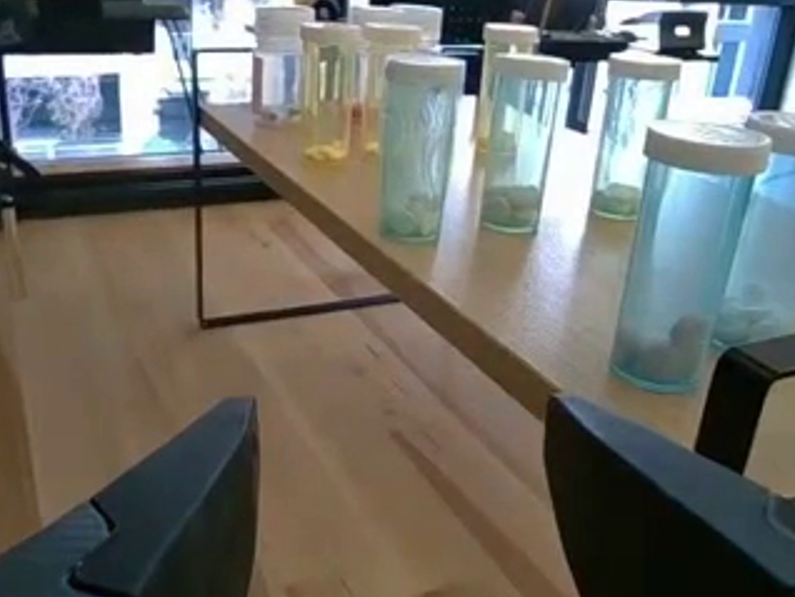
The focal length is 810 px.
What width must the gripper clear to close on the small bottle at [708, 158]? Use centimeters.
2.4
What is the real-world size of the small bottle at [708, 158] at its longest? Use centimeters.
6.6
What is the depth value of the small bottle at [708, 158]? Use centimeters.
19.2
